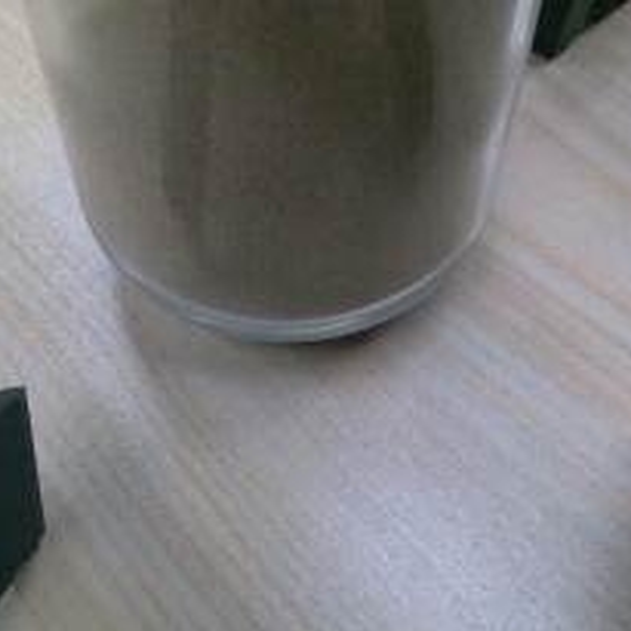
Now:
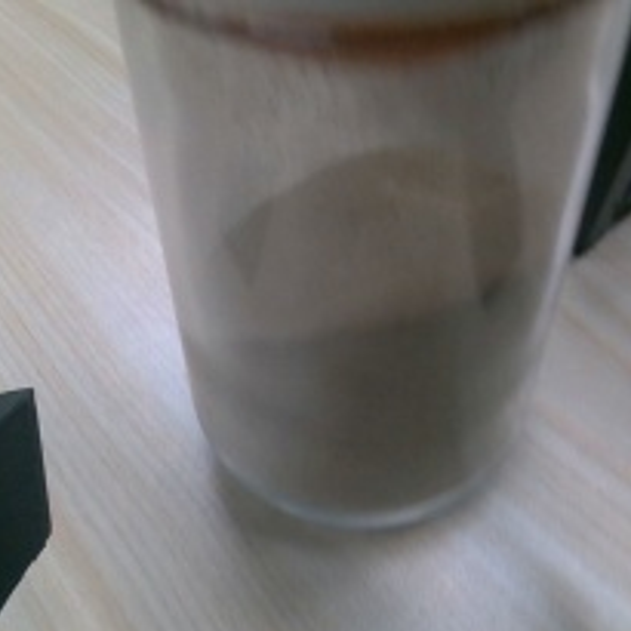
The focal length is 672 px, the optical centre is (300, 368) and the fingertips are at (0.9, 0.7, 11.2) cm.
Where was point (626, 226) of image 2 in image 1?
[602, 28]
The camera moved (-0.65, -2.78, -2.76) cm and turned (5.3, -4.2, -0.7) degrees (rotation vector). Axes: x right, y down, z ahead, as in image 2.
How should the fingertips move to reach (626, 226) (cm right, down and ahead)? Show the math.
In image 1: (602, 28)
Lens distortion: small
Without the rotation = (602, 28) rotated by (-5.3, 4.2, 0.7) degrees = (653, 96)
Shift in y = 96 - 226 = -130 px
Pixels from centre = 96 - 368 = -272 px
Depth = (focal length * move down - pixels from centre * move ahead) / shift = (672 * (-2.78) - (-272) * (-2.76)) / (-130) = (-1868.16 - 750.72) / (-130) = -2618.88 / (-130) = 20.1 cm
Right of the camera = (x - centre x) * depth / focal length = (626 - 300) * 20.1 / 672 = 9.8 cm
Down from the camera = (y - centre y) * depth / focal length = (226 - 368) * 20.1 / 672 = -4.2 cm
From the fingertips = (right, down, depth) - fingertips = (9.8, -4.2, 20.1) - (0.9, 0.7, 11.2) = (8.9, -4.9, 8.9) cm
Would closing now pinch that exact spot? no
